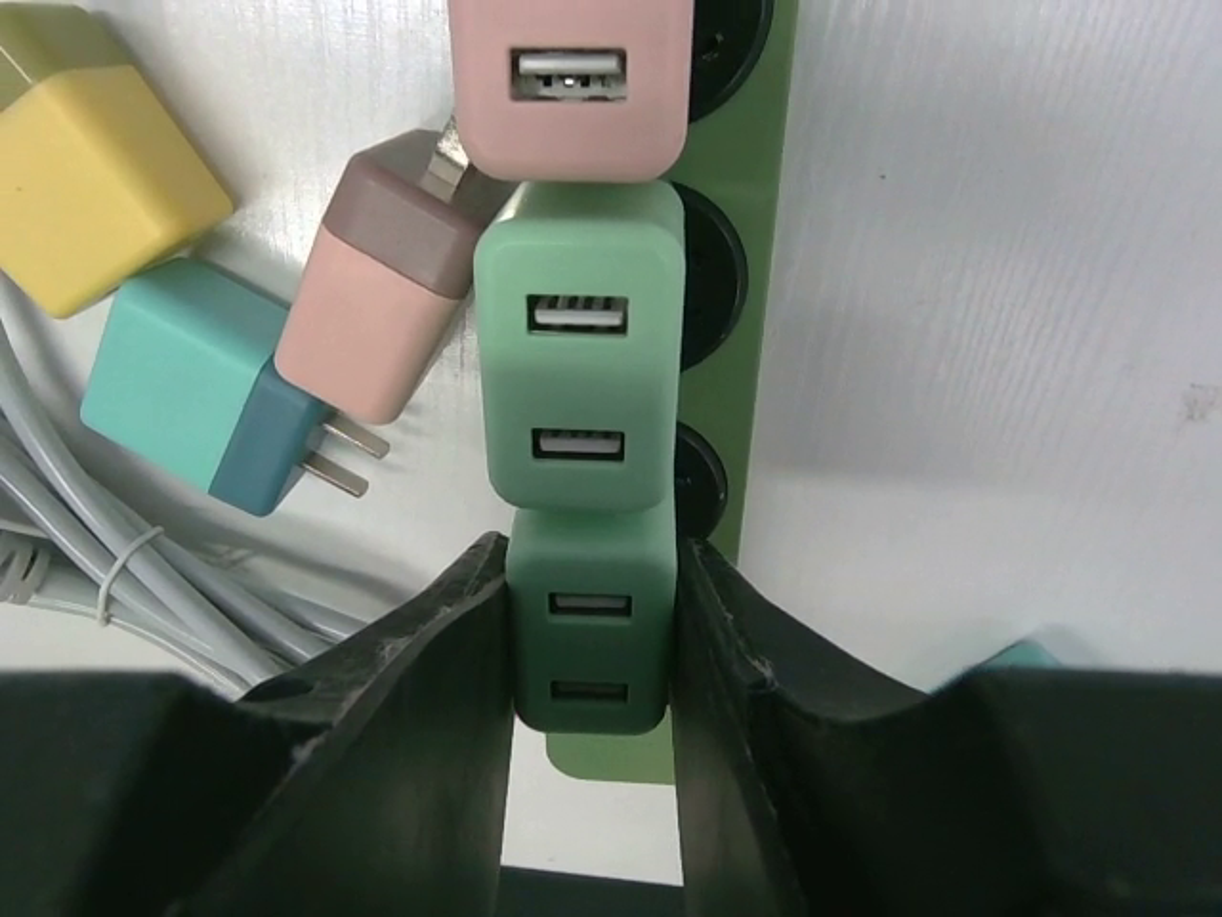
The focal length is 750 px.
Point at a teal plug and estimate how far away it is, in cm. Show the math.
Pixel: (583, 262)
Edges: (480, 346), (680, 346)
Size in the image = 680 - 480 = 200 px
True size ≈ 2.5 cm
Depth = focal length × true size / size in the image = 750 × 2.5 / 200 = 9.4 cm
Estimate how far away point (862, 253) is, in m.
0.16
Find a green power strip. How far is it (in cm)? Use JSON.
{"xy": [732, 157], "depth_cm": 12.7}
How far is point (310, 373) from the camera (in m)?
0.14
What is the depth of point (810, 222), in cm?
15.7
